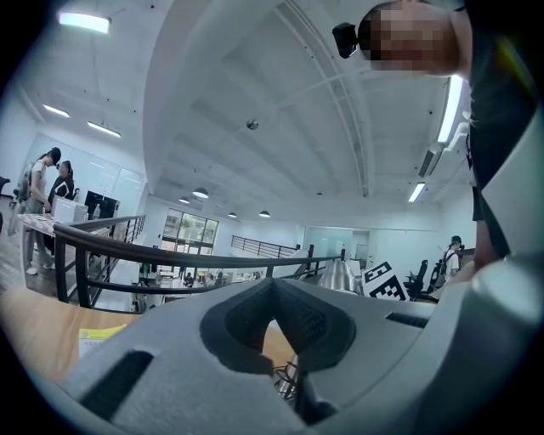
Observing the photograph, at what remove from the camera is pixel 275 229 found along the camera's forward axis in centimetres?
656.1

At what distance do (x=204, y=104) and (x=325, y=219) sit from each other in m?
5.80

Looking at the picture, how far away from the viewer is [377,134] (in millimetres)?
1985

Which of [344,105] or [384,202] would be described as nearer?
[344,105]

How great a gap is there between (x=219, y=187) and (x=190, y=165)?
6.317 feet

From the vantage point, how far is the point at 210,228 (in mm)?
7201

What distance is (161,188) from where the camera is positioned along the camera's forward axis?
5470 mm

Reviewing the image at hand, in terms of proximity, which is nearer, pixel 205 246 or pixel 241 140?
pixel 241 140

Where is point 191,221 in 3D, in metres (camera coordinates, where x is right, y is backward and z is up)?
(-4.599, -6.643, -0.339)

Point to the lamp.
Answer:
(340,277)

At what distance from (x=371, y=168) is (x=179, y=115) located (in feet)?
17.04

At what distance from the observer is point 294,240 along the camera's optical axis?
6.09 meters

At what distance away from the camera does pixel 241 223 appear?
290.19 inches

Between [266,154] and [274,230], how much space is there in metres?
3.91

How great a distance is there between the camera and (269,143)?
3287mm

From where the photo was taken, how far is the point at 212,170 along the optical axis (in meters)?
5.04

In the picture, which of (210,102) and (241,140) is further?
(241,140)

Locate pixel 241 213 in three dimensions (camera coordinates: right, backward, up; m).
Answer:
(-1.743, -7.269, 0.101)
